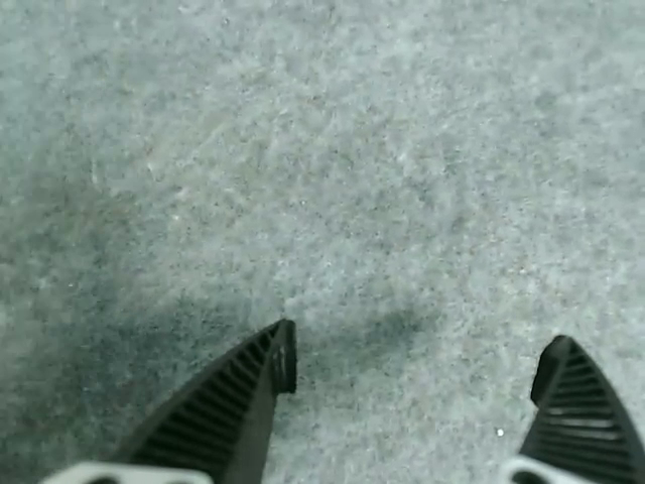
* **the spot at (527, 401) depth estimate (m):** 0.15
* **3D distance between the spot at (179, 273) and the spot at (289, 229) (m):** 0.04
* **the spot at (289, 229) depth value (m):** 0.16
